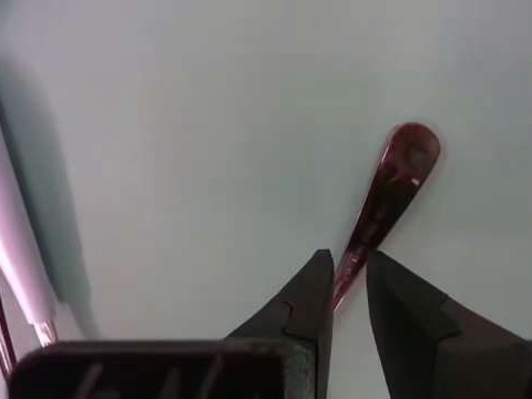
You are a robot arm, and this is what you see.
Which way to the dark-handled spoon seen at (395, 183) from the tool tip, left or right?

right

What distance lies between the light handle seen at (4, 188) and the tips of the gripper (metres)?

0.112

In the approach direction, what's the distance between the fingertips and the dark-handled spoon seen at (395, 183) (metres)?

0.010

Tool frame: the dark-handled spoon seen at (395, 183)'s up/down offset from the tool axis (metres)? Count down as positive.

-0.023

